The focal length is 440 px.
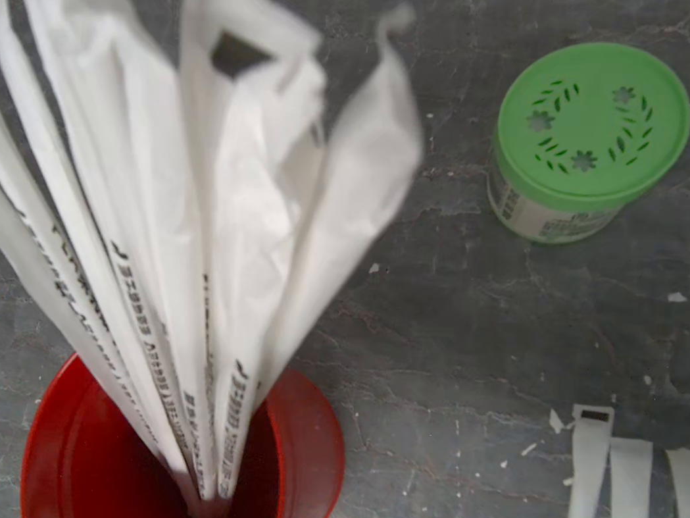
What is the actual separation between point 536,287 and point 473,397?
0.198 ft

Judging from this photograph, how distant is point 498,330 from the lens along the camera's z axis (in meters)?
0.232

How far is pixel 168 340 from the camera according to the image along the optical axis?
96 millimetres

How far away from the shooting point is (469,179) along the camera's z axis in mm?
260

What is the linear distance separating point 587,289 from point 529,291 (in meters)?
0.025

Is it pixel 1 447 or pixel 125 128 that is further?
pixel 1 447

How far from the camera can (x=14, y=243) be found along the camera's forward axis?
9.4cm

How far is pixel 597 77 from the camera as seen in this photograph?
0.694 ft

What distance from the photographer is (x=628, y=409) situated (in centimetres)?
21.3

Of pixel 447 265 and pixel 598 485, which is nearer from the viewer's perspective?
pixel 598 485

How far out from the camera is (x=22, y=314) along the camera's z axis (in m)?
0.282

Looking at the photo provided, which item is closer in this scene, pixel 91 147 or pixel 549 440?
pixel 91 147

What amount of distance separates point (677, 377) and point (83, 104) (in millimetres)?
250

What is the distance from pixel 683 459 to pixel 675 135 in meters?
0.125

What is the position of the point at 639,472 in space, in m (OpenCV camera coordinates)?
(0.125, 0.087, 0.202)

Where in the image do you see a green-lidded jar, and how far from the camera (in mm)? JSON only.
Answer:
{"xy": [591, 122], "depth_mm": 206}

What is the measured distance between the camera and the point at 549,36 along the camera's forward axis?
0.916 feet

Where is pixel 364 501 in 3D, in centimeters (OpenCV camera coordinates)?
(0.9, 11.4, 21.4)

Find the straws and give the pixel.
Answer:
[153,270]
